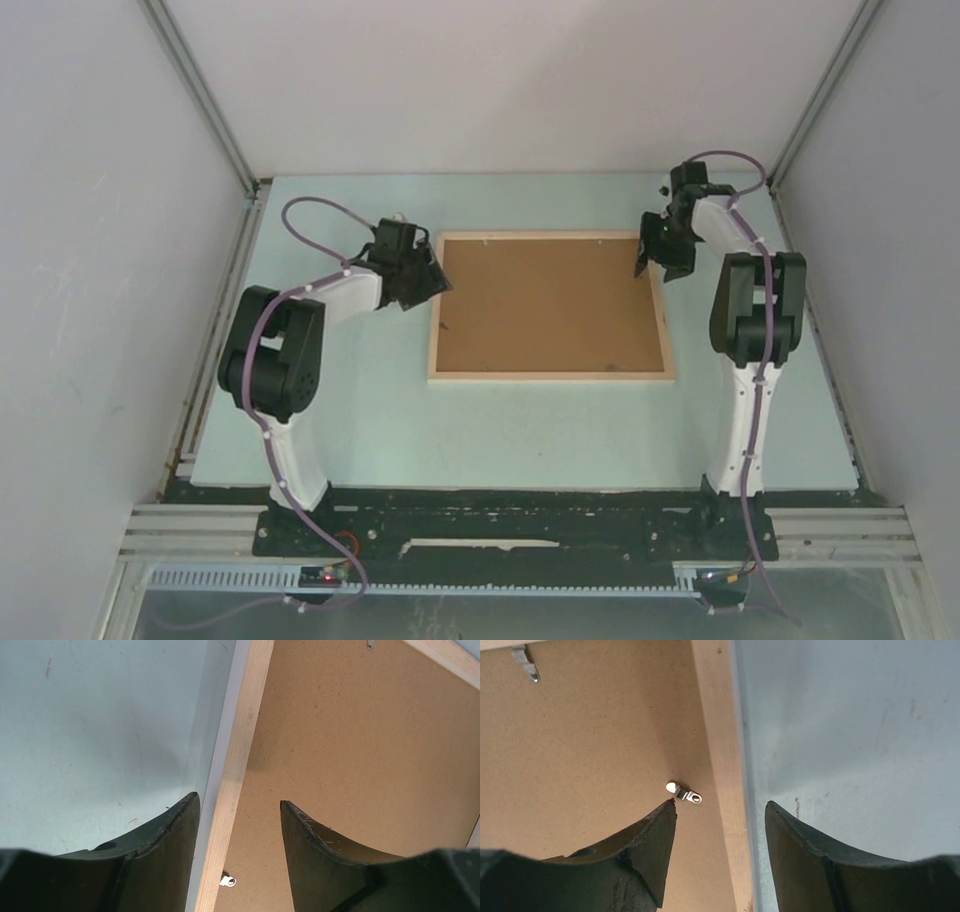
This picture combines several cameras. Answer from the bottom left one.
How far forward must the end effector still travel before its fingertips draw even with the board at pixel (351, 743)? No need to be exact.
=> About 7 centimeters, forward only.
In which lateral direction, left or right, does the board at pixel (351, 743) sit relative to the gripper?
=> Right.
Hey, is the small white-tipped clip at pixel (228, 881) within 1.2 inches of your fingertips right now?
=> No.
